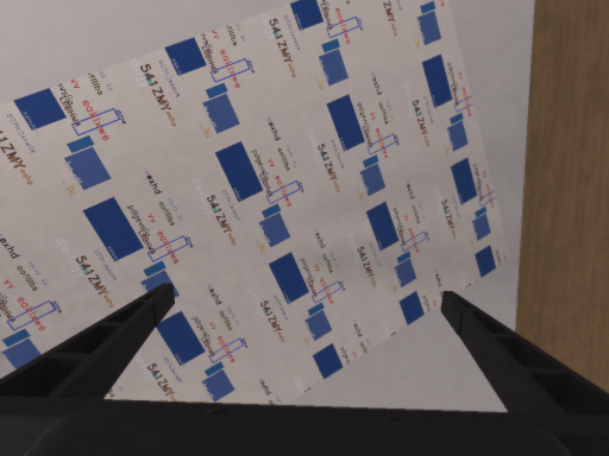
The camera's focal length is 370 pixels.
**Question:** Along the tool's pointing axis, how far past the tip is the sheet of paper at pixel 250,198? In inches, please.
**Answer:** 2.5 inches.

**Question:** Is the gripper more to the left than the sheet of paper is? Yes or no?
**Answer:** No.

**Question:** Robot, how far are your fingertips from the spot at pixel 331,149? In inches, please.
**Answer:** 3.9 inches.

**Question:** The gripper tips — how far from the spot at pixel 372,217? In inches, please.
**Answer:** 3.9 inches.

